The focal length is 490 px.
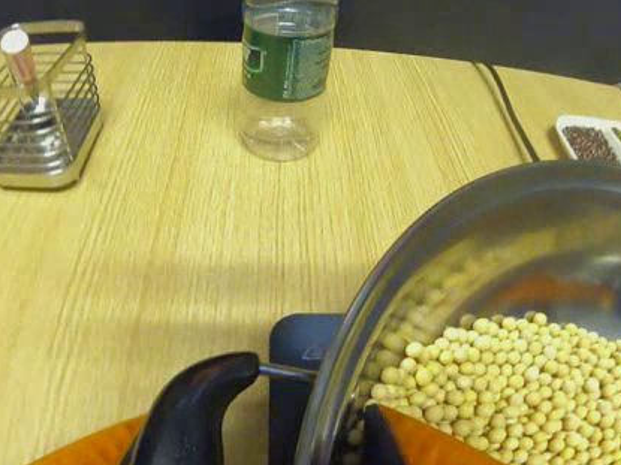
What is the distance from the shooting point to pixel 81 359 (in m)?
0.22

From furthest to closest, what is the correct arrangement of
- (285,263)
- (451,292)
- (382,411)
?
(285,263) > (451,292) > (382,411)

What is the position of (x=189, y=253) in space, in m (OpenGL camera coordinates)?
(-0.071, -0.015, -0.274)

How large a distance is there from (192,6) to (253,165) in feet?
0.88

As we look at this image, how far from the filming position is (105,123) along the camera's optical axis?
34.6cm

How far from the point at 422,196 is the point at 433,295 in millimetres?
158

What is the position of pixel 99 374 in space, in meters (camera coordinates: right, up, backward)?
(-0.104, -0.084, -0.217)

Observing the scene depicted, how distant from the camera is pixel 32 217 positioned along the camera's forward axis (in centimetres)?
27.6

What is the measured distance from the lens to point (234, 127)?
1.171 feet

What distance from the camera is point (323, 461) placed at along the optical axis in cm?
10.5

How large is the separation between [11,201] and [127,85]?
0.17 metres

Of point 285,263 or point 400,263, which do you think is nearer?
point 400,263

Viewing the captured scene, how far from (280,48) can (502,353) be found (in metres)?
0.22

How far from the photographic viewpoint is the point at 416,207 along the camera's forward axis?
316mm

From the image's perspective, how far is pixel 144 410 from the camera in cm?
20.8

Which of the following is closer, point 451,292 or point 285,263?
point 451,292

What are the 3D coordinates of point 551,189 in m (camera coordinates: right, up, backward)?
(0.101, 0.018, -0.181)

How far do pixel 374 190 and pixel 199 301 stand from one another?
0.14 metres

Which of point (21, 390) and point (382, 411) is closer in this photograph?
point (382, 411)

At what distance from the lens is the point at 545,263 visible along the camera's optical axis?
204 millimetres

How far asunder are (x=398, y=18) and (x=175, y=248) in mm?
382

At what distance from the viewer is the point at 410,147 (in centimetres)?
35.9

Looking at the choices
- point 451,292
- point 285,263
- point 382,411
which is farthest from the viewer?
point 285,263
